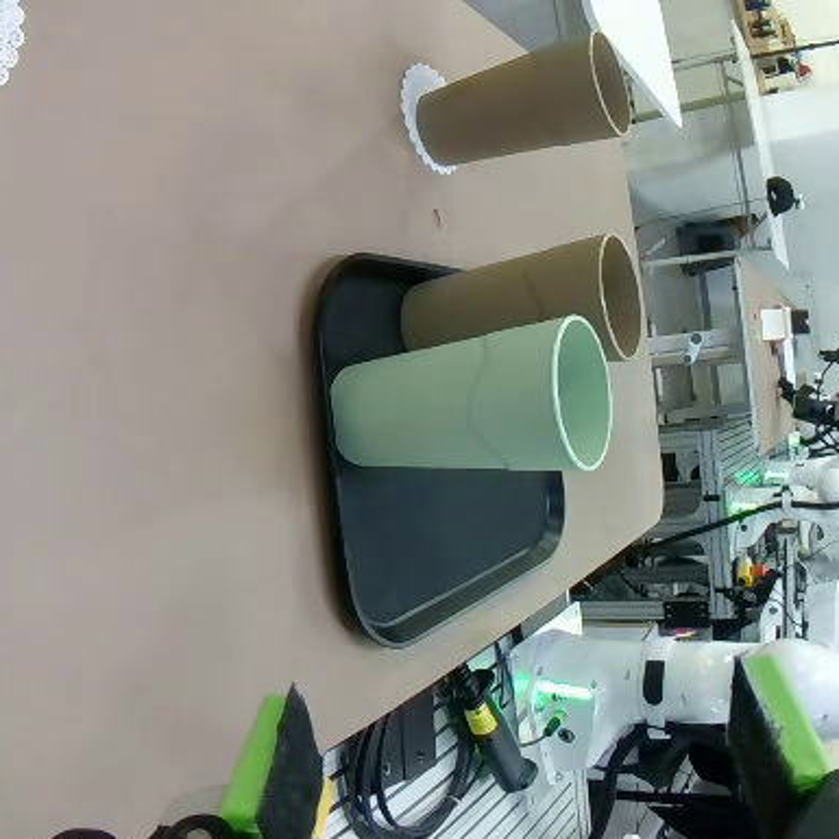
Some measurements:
Question: Is the breadth of the pale mint green tumbler smaller than 0.1m? (Y/N)
Answer: Y

Question: Out of the pale mint green tumbler and the tan cup @ x=561, y=94, which is closer in?
Answer: pale mint green tumbler

Question: In the real world, how long is the pale mint green tumbler (metres)? Digits only.
Answer: 0.170

Question: What's the depth of the tray in this frame (metres)? Digits only.
Answer: 0.572

Question: The tan cup @ x=561, y=94, length end to end (metres)? Digits only.
Answer: 0.167

